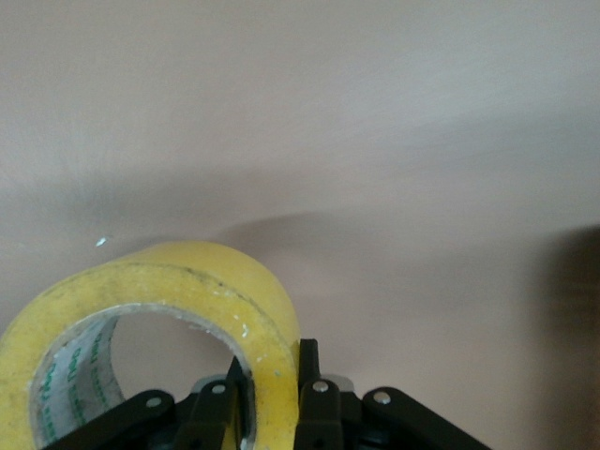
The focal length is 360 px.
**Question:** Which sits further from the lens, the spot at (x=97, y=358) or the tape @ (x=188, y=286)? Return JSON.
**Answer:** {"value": "spot at (x=97, y=358)"}

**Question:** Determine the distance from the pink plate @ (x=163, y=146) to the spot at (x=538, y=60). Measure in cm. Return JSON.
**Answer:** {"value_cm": null}

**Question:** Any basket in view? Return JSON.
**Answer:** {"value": false}

